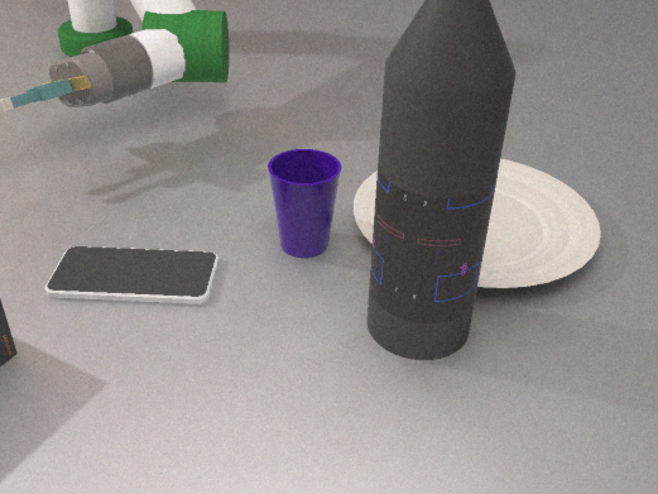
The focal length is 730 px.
Input: Now determine: the phone at pixel [134, 274] or the bottle at pixel [438, 161], which is farther from the camera?
Output: phone
Input: Now determine: the cup at pixel [305, 201] or the spot at [114, 413], which is farther from the camera?
Output: cup at pixel [305, 201]
Input: Now determine: the spot at [437, 58] or the spot at [395, 260], which is farther from the camera?
Output: spot at [395, 260]
Input: Now determine: the spot at [457, 207] or the spot at [265, 176], which is farther from the camera?
Output: spot at [265, 176]
Input: Now determine: the spot at [464, 317] or the spot at [402, 116], which is farther from the camera?
Output: spot at [464, 317]
